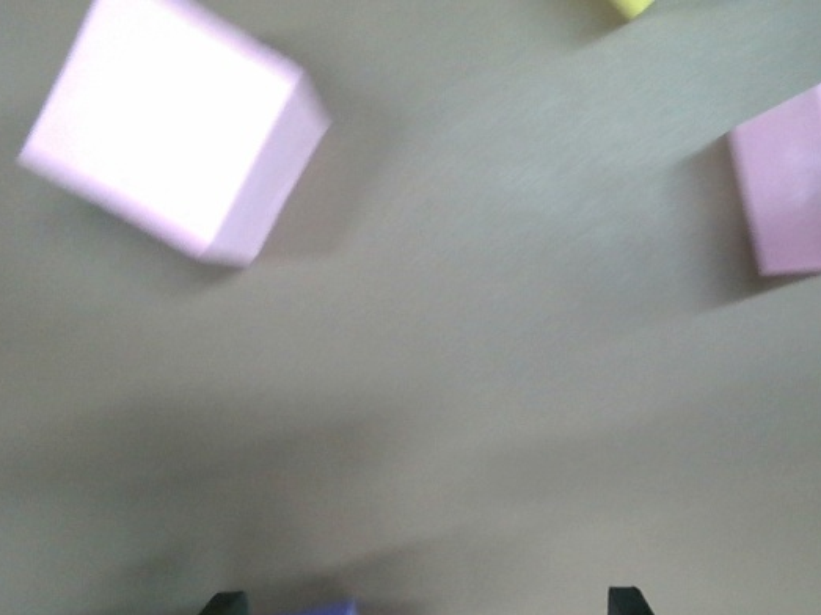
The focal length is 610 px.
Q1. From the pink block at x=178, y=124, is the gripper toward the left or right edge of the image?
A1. right

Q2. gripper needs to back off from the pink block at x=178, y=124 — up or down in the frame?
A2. down

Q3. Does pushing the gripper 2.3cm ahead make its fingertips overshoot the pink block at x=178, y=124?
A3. no

